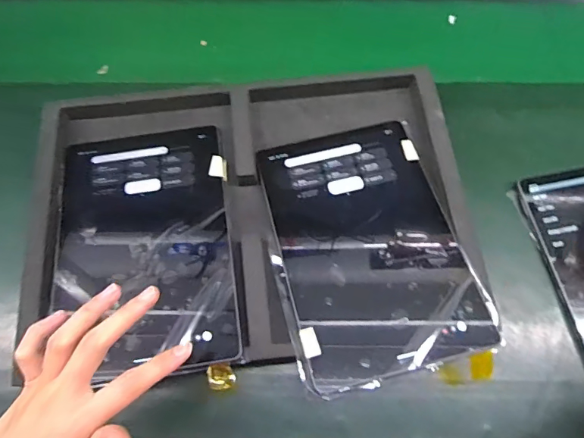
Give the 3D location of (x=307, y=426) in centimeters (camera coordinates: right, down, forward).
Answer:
(1.4, 18.9, 40.2)

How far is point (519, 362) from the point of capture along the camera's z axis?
43.0 centimetres

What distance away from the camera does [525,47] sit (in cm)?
59.2

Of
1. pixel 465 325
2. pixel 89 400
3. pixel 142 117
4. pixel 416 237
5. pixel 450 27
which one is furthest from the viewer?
pixel 450 27

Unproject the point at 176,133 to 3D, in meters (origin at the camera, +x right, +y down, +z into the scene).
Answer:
(-0.129, -0.096, 0.493)

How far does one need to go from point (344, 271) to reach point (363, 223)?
57 millimetres

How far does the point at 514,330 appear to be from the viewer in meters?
0.444

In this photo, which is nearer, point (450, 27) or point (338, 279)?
point (338, 279)

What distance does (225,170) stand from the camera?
46.9cm

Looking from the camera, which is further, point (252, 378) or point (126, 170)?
point (126, 170)

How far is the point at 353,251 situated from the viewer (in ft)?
1.389

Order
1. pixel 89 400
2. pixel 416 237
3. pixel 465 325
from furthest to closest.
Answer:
pixel 416 237 > pixel 465 325 > pixel 89 400

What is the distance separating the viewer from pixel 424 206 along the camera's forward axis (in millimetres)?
453

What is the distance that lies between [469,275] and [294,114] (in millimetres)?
254

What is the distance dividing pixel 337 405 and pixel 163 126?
1.221ft

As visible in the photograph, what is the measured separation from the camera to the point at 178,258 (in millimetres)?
422

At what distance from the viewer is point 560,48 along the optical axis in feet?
1.914

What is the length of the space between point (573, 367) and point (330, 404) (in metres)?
0.244

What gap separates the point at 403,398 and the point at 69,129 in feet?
1.506

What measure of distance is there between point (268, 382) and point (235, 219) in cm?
16.0

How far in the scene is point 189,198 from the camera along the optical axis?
0.453m

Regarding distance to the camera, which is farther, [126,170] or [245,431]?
[126,170]

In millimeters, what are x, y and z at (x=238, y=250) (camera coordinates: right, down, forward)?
(-51, 30, 424)
